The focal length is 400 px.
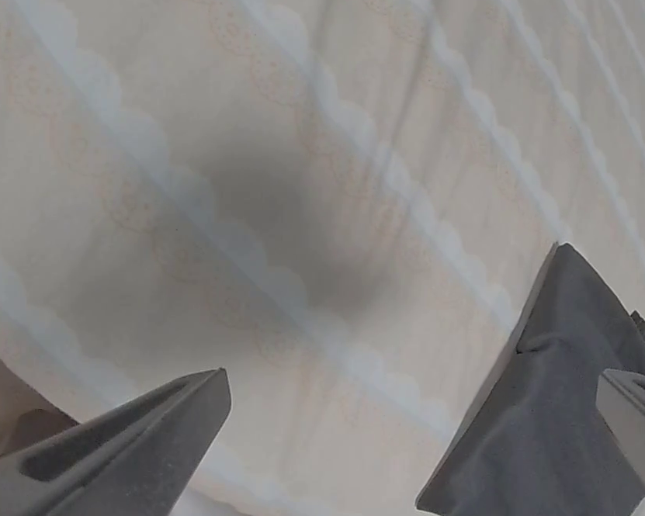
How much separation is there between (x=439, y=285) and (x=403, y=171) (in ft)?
0.209

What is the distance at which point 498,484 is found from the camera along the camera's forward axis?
0.215 m

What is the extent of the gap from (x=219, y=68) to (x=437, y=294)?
15.1cm

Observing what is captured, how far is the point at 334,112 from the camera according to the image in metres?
0.175

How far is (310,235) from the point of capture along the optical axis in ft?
0.581

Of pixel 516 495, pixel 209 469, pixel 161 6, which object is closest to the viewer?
pixel 161 6

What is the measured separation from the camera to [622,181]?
28.0cm

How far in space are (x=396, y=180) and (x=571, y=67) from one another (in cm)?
18.7

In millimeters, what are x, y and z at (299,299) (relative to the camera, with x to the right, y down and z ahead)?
(-10, 18, 179)

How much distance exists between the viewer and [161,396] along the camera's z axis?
8.7cm

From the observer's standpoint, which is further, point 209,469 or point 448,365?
point 448,365

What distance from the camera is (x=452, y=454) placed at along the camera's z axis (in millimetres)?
217

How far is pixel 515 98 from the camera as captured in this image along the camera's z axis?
0.218 metres

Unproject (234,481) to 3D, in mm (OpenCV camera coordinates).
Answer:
(-43, 103, 181)

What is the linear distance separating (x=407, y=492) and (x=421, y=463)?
0.019 meters

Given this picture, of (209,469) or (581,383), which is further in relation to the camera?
(581,383)

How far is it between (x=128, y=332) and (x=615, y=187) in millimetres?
349

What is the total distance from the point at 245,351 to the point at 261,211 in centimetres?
5.8

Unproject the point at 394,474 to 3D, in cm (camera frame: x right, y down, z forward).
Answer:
(3.5, 11.9, 20.9)

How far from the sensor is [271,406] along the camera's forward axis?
180 millimetres

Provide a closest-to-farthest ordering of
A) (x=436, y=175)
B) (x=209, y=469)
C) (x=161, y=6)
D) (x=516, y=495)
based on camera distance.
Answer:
(x=161, y=6) < (x=209, y=469) < (x=436, y=175) < (x=516, y=495)

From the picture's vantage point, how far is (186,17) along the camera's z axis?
0.145 m

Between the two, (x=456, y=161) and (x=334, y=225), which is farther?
(x=456, y=161)
